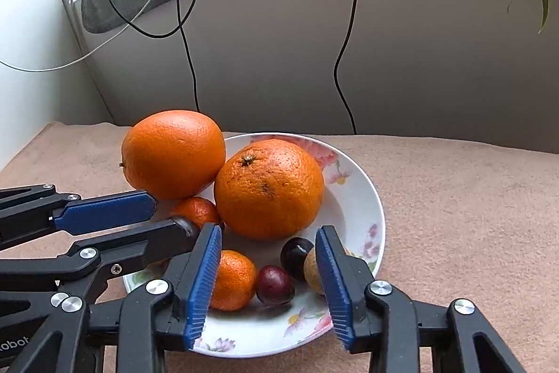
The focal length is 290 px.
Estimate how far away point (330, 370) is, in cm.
13.0
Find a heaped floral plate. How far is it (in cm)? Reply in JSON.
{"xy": [257, 330], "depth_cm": 13.8}
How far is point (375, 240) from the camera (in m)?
0.16
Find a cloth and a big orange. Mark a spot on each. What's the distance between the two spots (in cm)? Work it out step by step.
Cloth: pixel (464, 243), depth ≈ 16.9 cm
Big orange: pixel (173, 153), depth ≈ 17.5 cm
Offset in the image plane ≈ 21.3 cm
Depth offset = 17.5 - 16.9 = 0.6 cm
Total distance = √(offset in the image plane² + depth offset²) = √(21.3² + 0.6²) = 21.3 cm
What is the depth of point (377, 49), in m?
0.33
